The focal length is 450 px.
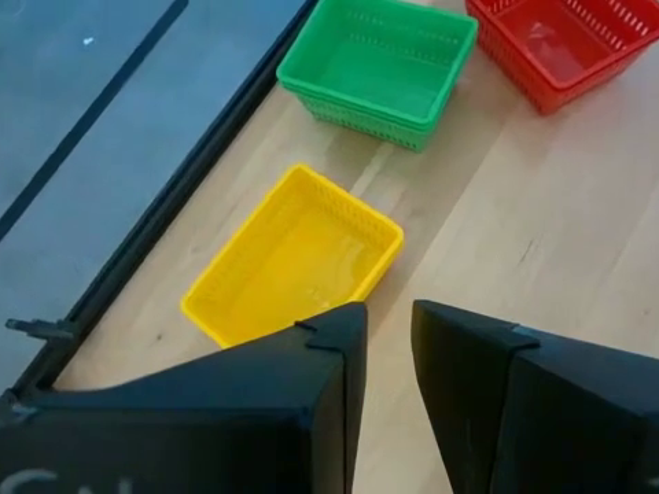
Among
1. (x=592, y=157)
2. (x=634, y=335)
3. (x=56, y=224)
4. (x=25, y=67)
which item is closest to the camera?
(x=634, y=335)

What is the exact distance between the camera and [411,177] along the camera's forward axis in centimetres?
42.3

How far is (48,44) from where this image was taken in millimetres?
1793

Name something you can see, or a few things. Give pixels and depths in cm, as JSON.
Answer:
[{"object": "yellow basket", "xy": [294, 261], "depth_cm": 39.6}]

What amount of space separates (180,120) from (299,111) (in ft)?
3.799

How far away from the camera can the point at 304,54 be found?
0.426 meters

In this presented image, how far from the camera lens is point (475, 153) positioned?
16.51 inches

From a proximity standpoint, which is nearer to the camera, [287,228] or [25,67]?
[287,228]

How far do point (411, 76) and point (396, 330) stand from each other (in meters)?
0.254

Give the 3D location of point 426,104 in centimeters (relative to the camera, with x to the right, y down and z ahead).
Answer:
(9.5, -13.9, 43.1)

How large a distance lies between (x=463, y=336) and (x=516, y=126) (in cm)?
39.8

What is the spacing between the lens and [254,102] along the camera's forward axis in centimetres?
47.7

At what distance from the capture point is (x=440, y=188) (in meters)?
0.413

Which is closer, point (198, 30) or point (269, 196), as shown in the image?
point (269, 196)

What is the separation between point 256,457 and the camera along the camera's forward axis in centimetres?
3.6

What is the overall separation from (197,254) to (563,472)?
0.421 m

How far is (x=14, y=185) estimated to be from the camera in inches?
61.62

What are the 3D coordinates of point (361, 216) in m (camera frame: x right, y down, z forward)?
(0.026, -0.024, 0.353)
